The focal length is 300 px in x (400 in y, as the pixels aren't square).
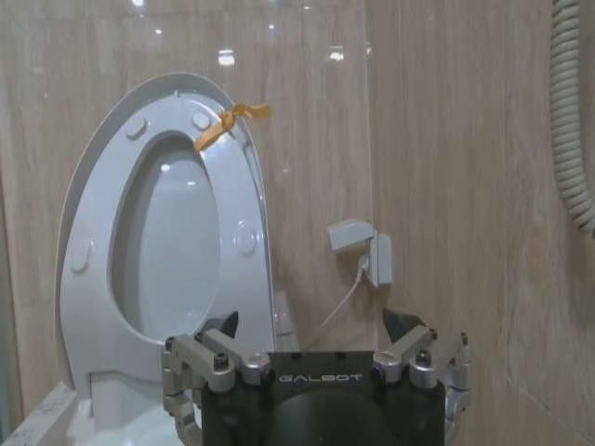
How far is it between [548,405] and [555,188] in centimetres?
18.2

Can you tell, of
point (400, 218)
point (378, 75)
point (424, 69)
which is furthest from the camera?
point (378, 75)

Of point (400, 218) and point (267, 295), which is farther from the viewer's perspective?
point (400, 218)

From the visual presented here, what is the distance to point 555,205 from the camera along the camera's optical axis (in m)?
0.307

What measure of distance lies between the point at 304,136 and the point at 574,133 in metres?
0.671

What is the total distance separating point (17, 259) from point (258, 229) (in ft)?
2.606

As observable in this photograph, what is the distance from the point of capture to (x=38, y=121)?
828 millimetres

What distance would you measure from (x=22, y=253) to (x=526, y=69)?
1164 millimetres

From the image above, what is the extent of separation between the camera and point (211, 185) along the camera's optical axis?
0.530 meters

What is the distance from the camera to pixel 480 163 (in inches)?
16.44

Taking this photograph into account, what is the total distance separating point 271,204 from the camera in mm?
857

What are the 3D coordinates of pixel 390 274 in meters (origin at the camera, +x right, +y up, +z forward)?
(0.223, -0.095, 0.748)

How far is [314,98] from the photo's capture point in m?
0.872

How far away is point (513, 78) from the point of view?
35.2cm

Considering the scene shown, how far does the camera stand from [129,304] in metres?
0.533

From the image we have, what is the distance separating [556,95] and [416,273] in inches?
16.24

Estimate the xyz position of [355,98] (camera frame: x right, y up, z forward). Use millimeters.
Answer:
(160, 279, 882)

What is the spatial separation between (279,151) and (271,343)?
18.72 inches

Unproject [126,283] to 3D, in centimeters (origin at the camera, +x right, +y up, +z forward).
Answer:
(-31.5, -8.1, 53.2)

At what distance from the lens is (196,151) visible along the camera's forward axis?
0.573 m

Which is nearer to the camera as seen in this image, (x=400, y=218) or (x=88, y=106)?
(x=400, y=218)

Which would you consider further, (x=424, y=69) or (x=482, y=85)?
(x=424, y=69)

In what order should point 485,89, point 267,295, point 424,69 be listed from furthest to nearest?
point 424,69 > point 267,295 > point 485,89
